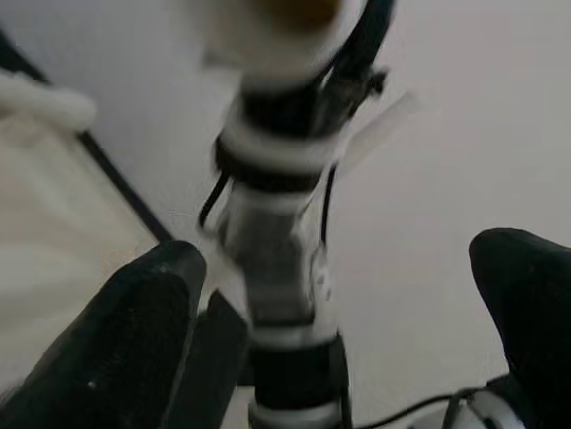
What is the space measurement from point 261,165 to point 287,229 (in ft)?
0.177

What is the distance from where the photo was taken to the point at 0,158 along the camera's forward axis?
0.461 metres

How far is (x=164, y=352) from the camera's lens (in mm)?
78

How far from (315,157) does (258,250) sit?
0.232 ft

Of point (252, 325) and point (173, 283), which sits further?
point (252, 325)

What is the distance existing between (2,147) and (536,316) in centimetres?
52.5

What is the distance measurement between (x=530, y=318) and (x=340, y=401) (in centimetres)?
24.2

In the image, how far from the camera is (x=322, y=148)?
184mm

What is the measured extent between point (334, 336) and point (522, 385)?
220 mm

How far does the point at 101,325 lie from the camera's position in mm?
68

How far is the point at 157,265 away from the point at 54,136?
537mm

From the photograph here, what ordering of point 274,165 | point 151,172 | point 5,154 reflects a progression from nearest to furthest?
point 274,165 < point 5,154 < point 151,172

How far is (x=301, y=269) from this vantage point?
0.253m

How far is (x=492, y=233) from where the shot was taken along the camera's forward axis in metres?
0.098

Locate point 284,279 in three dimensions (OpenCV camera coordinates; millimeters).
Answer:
(0, 38, 254)

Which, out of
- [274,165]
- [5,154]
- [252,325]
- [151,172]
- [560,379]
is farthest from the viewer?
[151,172]

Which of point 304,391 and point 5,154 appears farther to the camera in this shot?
point 5,154

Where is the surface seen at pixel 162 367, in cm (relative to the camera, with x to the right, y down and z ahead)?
(-2.1, 2.6, 7.8)

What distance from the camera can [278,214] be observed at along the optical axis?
21.0 cm

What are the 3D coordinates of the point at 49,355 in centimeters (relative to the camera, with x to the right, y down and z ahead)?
(-3.5, 2.1, 6.7)

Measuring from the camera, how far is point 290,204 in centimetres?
20.9

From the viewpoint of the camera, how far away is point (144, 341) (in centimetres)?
7.3
